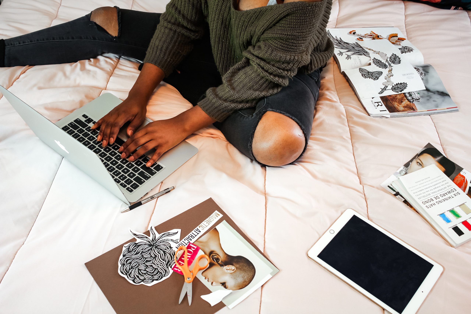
- est. distance the open fashion magazine at pixel [388, 72] to the laptop keyboard at pixel [112, 155]: 850 mm
- extra camera distance the open fashion magazine at pixel [388, 72] compared to the spot at pixel [333, 141]: 180 mm
- camera range to the laptop keyboard: 803 mm
- the spot at pixel [464, 177] observed depth: 844 mm
- the spot at pixel [464, 112] distance from lens: 1018 mm
- the spot at pixel [206, 142] depth: 890 mm
